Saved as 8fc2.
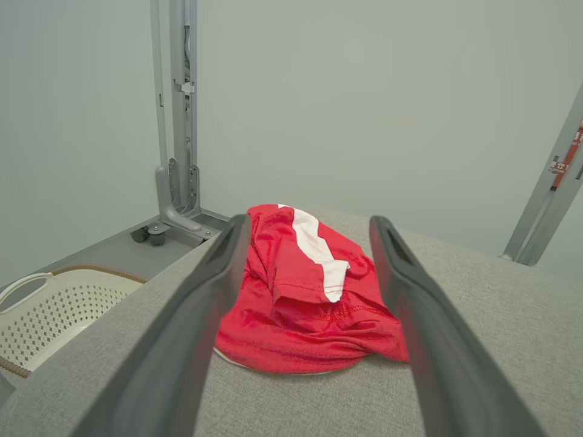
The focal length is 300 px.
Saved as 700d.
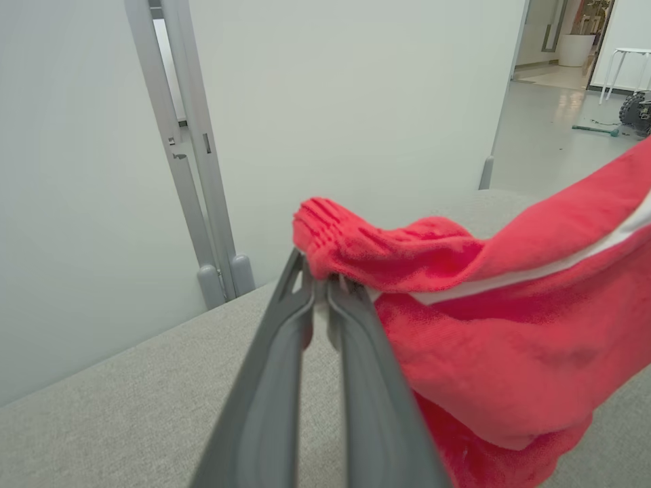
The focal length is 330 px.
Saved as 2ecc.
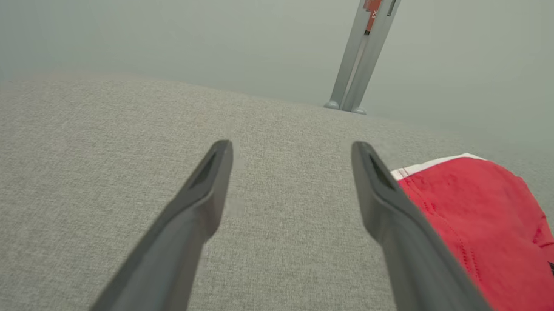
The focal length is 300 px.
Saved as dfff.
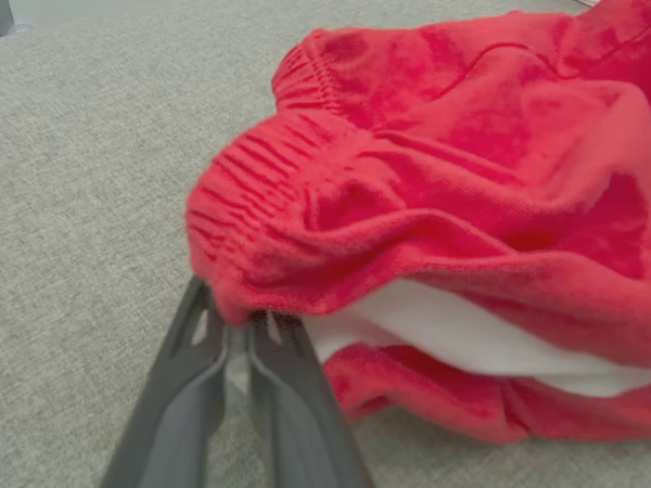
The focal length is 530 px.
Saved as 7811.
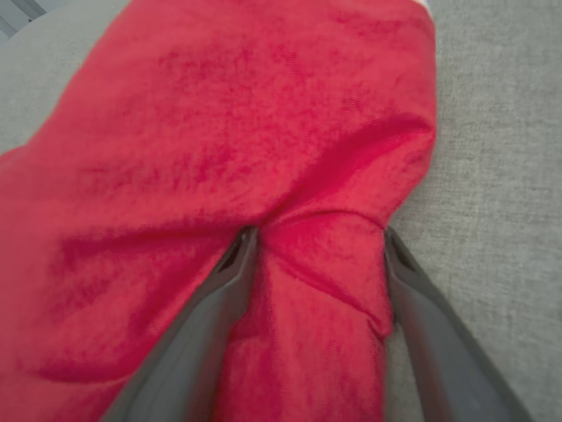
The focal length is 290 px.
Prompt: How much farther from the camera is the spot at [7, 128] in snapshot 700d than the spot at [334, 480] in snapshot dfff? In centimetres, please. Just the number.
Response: 33.6

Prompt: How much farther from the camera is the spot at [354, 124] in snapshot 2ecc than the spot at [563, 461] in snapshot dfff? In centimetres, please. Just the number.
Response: 25.4

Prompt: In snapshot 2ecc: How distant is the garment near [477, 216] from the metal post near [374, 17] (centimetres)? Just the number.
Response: 53.8

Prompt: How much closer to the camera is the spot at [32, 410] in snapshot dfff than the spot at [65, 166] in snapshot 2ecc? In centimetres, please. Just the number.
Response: 12.7

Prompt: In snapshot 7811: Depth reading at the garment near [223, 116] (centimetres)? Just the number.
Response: 9.1

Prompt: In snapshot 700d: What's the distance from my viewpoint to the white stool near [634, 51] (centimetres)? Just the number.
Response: 297.2

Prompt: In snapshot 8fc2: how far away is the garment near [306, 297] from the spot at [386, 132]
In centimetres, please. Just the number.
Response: 60.4

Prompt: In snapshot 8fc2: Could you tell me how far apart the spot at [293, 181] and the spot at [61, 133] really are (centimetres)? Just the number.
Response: 58.3

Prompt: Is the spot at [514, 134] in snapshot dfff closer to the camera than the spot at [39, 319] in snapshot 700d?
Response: yes

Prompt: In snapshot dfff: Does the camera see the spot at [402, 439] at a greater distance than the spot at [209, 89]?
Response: no

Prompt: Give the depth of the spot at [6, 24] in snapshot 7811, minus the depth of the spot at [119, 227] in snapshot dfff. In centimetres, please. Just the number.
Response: 64.3

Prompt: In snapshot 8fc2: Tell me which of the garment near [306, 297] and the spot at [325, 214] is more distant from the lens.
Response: spot at [325, 214]

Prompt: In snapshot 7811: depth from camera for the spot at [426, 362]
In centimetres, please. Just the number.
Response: 6.2

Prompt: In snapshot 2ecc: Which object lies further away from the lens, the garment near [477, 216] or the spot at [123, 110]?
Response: spot at [123, 110]

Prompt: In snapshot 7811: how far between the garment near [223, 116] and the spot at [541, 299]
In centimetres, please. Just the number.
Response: 10.5

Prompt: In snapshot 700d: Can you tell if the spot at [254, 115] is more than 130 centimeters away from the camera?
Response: no

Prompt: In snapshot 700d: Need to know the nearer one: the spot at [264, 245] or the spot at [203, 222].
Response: spot at [203, 222]

